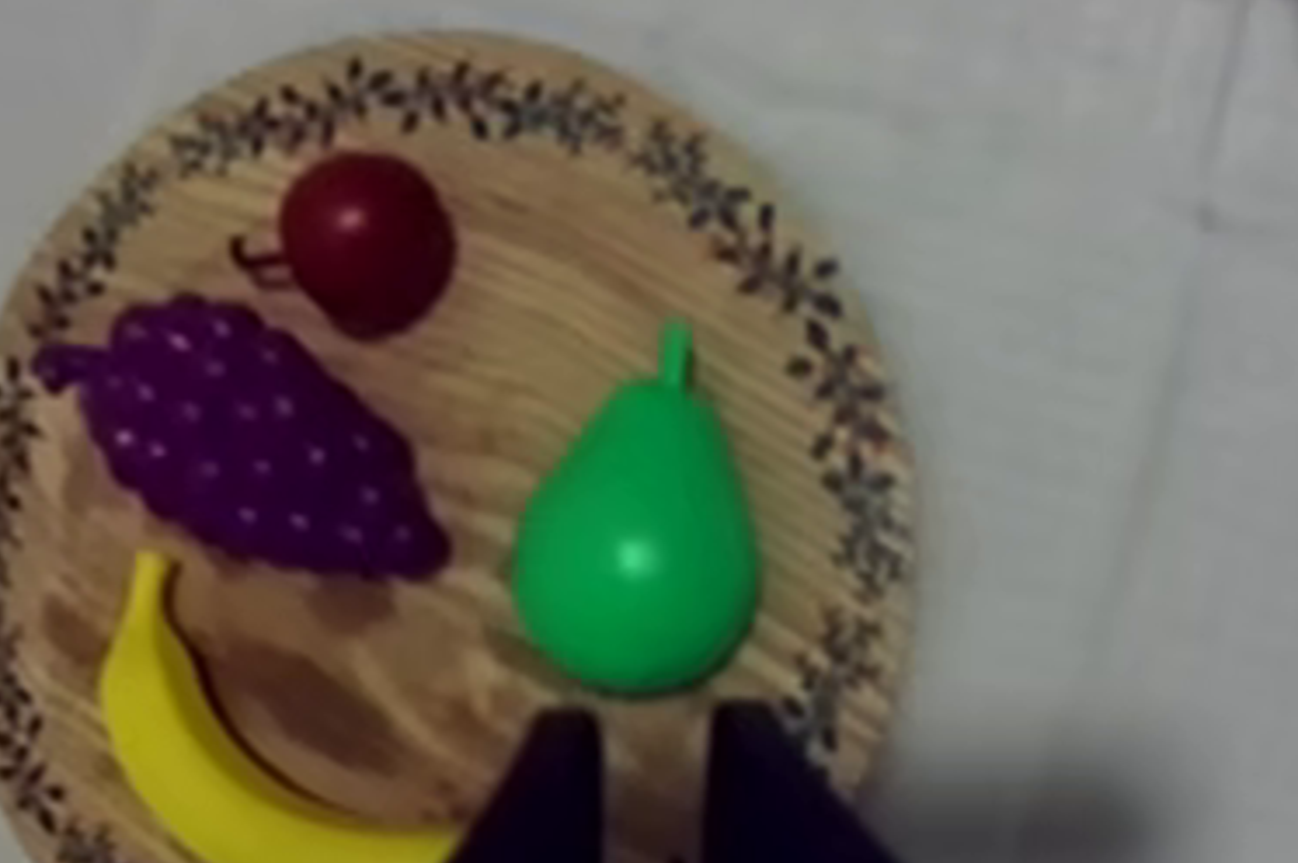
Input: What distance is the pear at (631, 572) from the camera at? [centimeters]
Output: I'd estimate 33.5 cm.
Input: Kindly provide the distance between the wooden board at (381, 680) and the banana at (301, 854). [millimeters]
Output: It comes to 63 mm.
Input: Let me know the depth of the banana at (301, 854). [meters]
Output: The camera is 0.366 m from the banana at (301, 854).
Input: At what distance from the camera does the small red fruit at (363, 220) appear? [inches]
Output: Estimated at 14.8 in.
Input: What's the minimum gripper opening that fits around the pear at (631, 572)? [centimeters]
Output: That'd be about 6.3 cm.
